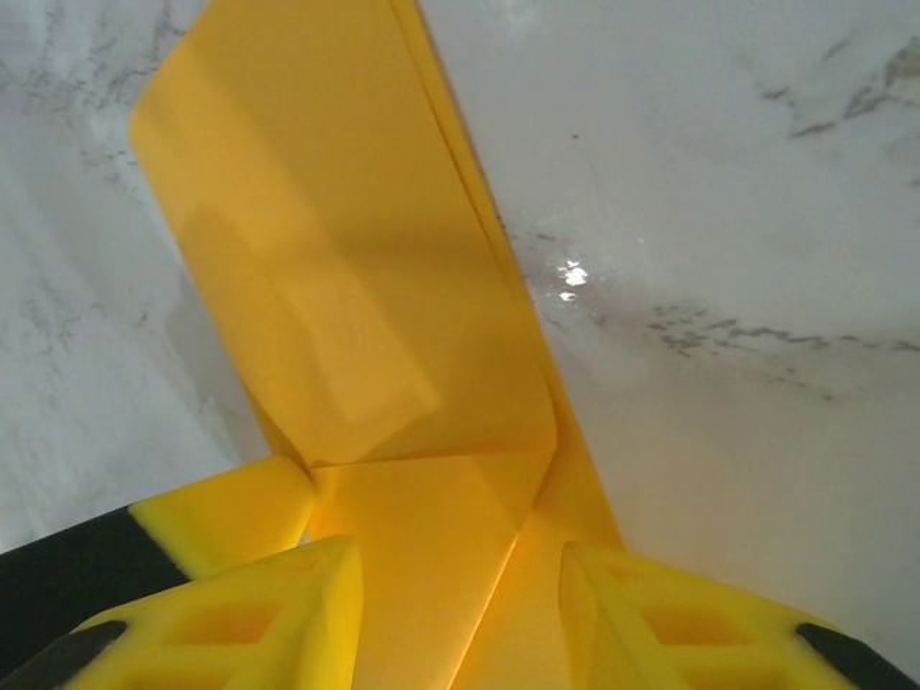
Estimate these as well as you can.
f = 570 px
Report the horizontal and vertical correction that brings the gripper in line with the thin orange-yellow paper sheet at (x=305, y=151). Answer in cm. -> 3.2 cm to the left; 6.1 cm up.
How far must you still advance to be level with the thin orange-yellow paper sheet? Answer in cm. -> Around 4.8 cm.
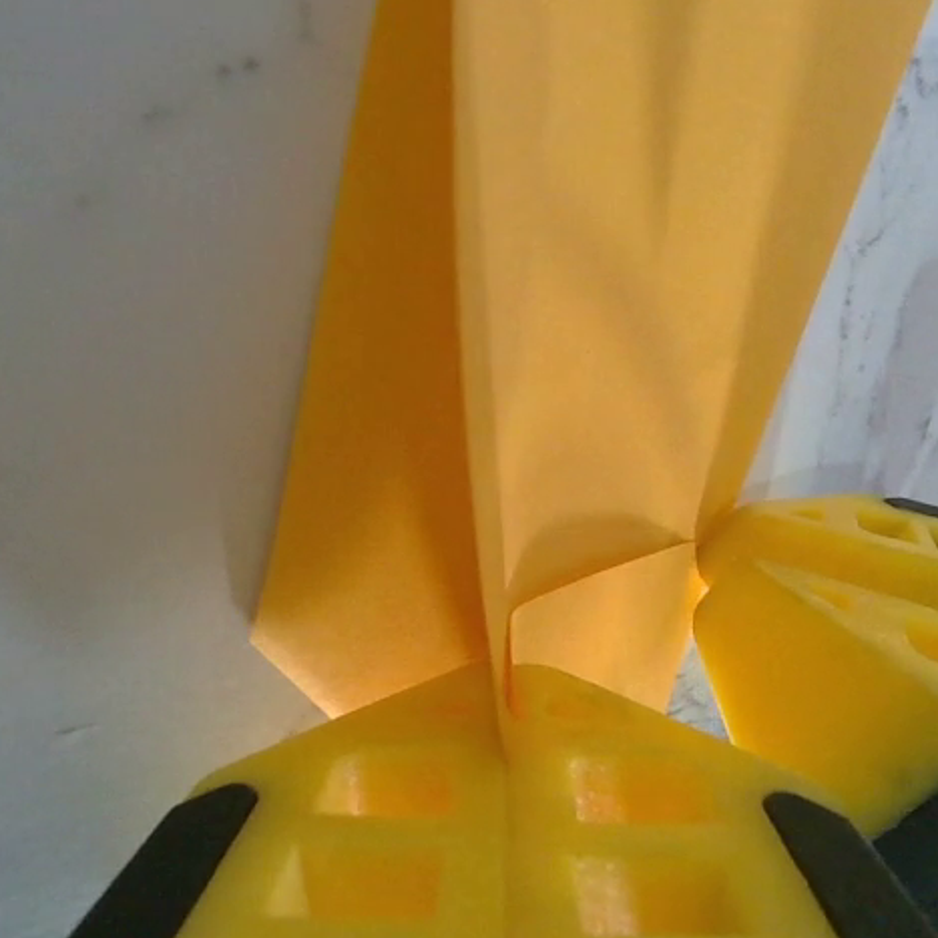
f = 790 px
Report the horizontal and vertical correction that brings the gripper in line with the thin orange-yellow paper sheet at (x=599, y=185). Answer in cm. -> 1.0 cm to the right; 5.6 cm up.
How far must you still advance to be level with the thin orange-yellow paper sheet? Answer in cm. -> Around 2.4 cm.
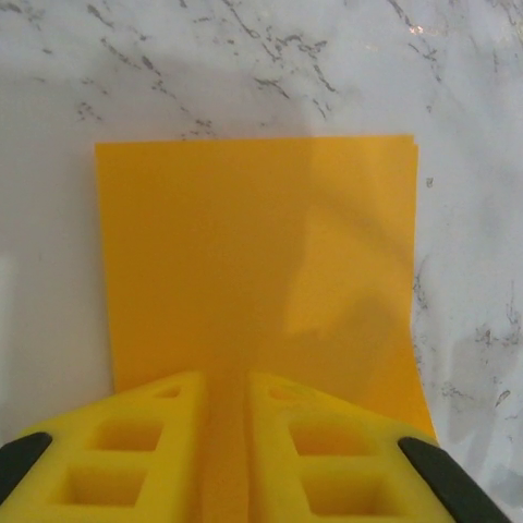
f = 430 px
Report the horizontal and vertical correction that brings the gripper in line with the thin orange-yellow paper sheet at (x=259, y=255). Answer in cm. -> 0.7 cm to the right; 2.6 cm up.
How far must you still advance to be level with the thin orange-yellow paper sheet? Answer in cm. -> Around 1.6 cm.
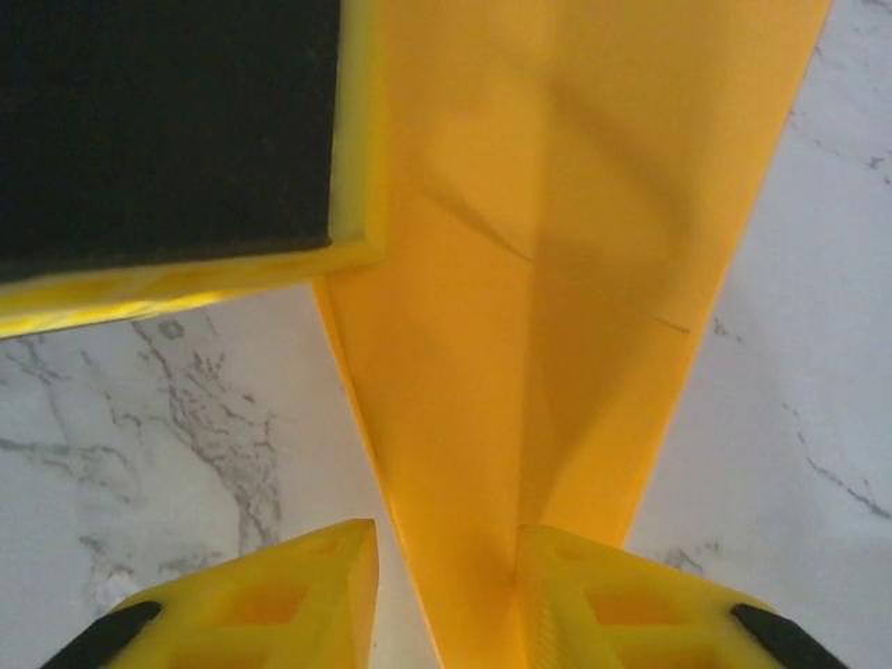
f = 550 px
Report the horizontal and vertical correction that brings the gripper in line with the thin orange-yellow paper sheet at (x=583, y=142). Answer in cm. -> 2.7 cm to the right; 6.1 cm up.
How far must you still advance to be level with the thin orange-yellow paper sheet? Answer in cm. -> Around 5.1 cm.
